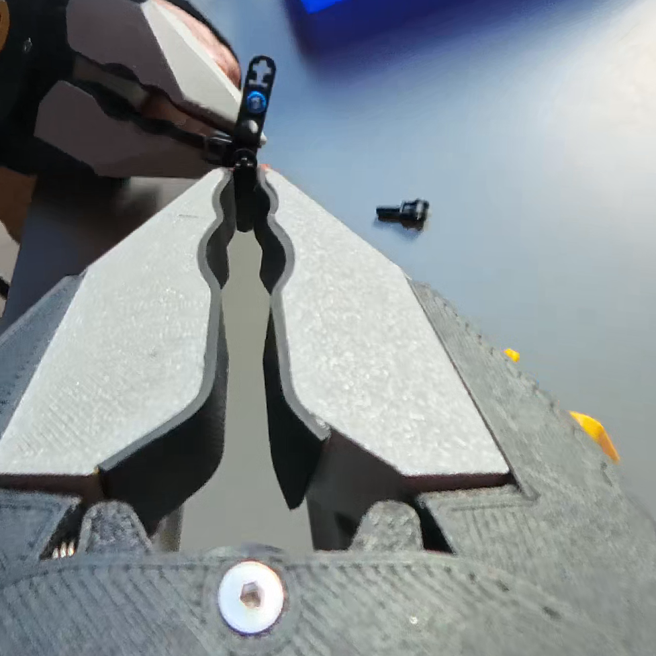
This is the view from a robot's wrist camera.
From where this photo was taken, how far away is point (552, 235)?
Estimated at 228 mm.

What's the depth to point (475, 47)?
Estimated at 302 mm.

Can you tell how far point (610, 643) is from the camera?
About 61 mm from the camera.

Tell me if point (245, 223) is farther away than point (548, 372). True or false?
false

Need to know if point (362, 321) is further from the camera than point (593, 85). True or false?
false

